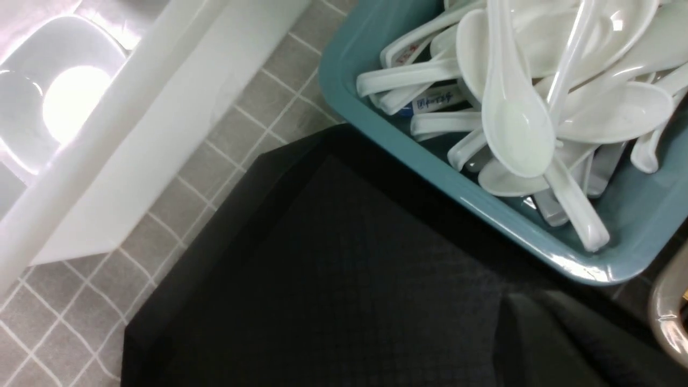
> Measure the straight-line distance from point 368,333 to point 540,121. I need it in cm. Roughly is fine.
19 cm.
> Is point 636,315 in front of point 540,121, as seen from the camera? (yes/no)
No.
> Roughly how far is point 528,280 from point 636,315 in the actual scene (cm)? Roughly is fine.
8 cm.
> Range to point 368,333 (cm)? Roughly is fine.
37 cm.
> what is distance of point 152,40 to the camera
I need it in cm. Roughly is fine.
27 cm.
